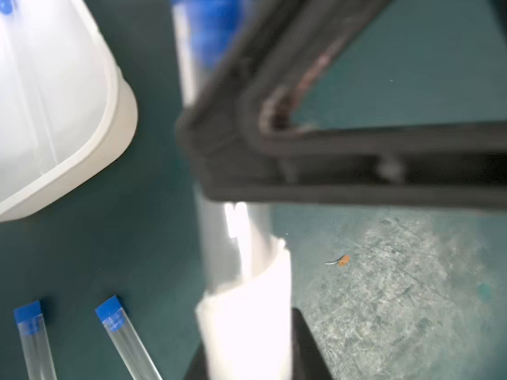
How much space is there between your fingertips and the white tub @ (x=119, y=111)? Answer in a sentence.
The distance from the fingertips to the white tub @ (x=119, y=111) is 15.3 centimeters.

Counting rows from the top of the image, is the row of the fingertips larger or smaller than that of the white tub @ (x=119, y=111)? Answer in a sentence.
The row number is larger for the fingertips.

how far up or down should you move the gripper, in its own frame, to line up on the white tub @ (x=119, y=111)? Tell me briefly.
The gripper should go 2.8 centimeters up.

